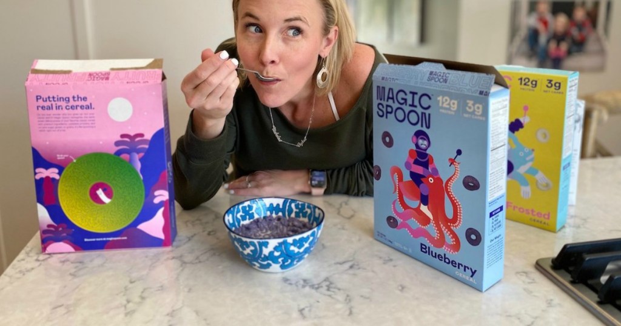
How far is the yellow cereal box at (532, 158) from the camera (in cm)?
95.3
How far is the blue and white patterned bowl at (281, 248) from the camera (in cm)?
81.8
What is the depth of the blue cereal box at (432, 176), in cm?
78.9
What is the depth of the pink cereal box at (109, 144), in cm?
89.0
